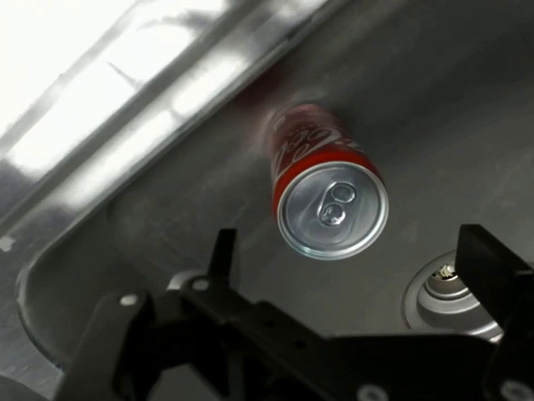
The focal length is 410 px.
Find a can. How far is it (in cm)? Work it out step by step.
Location: (330, 201)
Opposite edges: (272, 197), (372, 164)
Size in the image = √((372 - 272)² + (197 - 164)²) = 105 px
Actual size ≈ 5.0 cm
Distance from the camera = focal length · actual size / size in the image = 410 · 5.0 / 105 = 19.5 cm
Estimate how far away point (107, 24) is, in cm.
13.6
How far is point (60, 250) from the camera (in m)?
0.211
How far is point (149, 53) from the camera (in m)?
0.138
